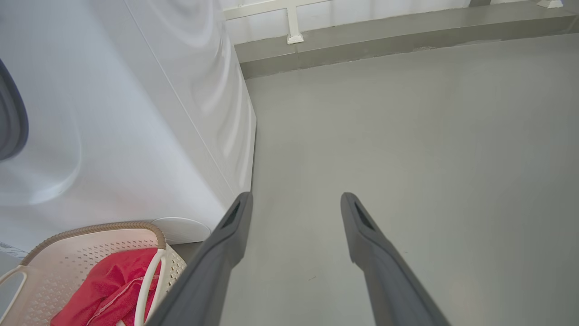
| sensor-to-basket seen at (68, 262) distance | 419 mm |
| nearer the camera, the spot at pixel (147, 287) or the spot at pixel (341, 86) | The spot at pixel (147, 287) |
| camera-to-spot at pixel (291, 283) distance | 413 mm |
